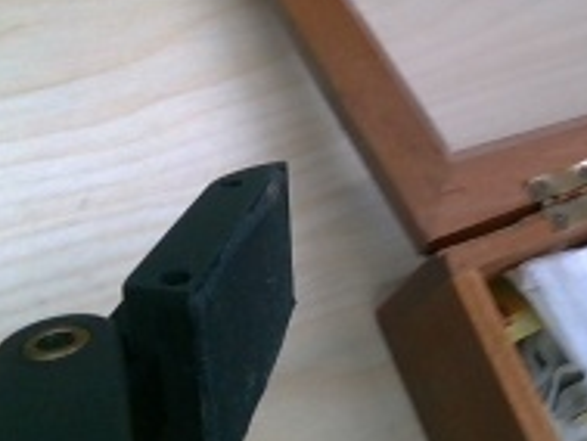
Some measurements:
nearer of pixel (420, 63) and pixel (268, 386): Pixel (268, 386).
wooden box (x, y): (455, 352)
